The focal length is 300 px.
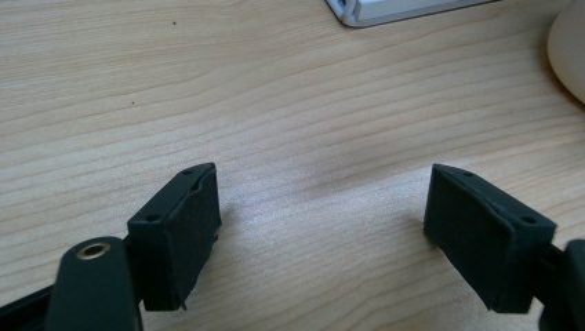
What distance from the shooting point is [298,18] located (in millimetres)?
159

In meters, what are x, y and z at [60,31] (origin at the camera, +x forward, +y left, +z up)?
(0.154, 0.120, 0.070)

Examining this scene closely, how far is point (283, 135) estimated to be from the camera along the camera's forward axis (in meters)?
0.123

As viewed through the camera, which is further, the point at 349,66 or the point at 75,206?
the point at 349,66

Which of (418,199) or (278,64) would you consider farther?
(278,64)

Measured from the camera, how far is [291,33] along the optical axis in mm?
153

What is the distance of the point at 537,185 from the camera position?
112mm

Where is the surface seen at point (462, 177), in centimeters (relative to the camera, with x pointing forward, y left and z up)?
(7.9, -4.5, -0.3)

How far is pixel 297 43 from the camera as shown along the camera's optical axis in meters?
0.150

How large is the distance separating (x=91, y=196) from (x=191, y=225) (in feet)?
0.204

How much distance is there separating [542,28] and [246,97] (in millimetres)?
160

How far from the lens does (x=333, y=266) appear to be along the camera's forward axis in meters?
0.098

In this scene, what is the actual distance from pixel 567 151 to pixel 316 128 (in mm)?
101

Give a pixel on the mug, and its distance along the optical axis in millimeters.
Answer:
[569, 51], 128 millimeters

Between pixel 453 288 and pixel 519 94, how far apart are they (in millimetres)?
96

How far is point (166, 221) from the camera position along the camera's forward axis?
6.1 centimetres

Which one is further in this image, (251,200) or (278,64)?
(278,64)

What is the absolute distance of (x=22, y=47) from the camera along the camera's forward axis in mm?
148
